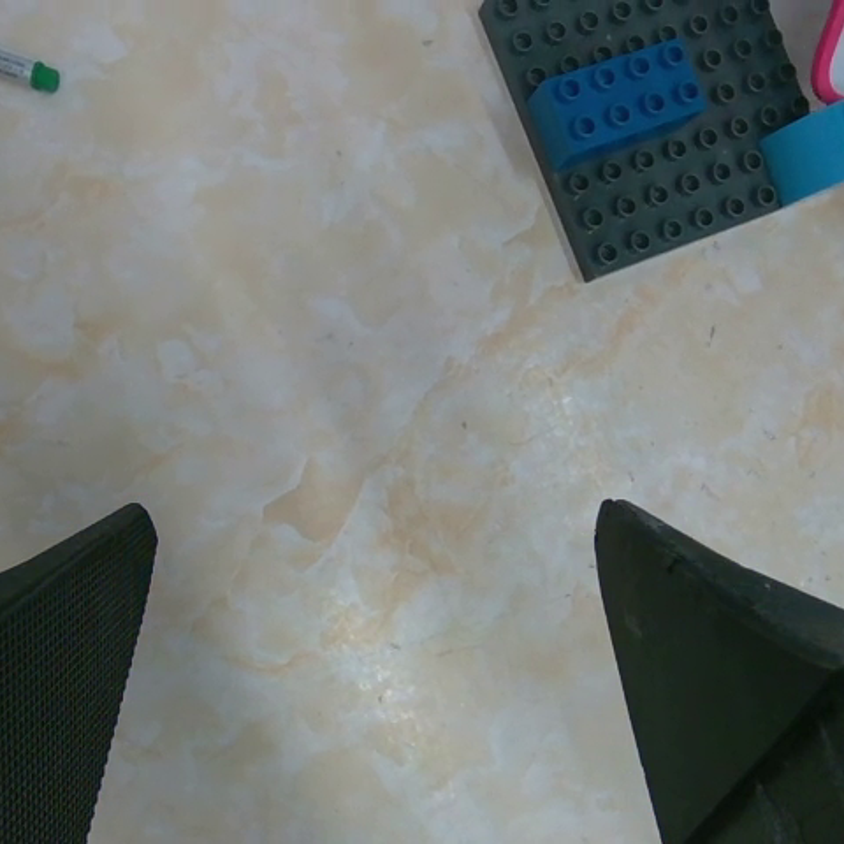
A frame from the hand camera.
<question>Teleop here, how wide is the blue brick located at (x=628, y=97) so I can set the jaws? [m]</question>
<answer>I'd say 0.035 metres.</answer>
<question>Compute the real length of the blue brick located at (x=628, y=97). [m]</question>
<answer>About 0.069 metres.</answer>
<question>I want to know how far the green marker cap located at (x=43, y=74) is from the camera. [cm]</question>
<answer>Depth: 29.1 centimetres.</answer>
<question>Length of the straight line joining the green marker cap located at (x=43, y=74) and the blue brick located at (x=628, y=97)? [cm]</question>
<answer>Close to 23.2 centimetres.</answer>
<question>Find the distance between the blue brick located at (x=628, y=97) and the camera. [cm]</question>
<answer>Its depth is about 30.8 centimetres.</answer>
